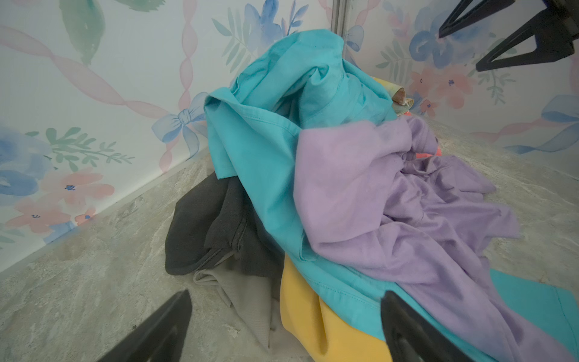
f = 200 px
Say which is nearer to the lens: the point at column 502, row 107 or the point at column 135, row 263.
The point at column 135, row 263
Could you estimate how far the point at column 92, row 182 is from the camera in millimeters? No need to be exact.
Roughly 392 mm
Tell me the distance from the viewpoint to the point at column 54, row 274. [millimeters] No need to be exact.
Roughly 336 mm
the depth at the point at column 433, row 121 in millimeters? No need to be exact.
Roughly 495 mm
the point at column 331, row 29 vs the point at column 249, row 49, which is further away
The point at column 331, row 29
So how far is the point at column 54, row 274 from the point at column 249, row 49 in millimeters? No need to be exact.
Roughly 551 mm
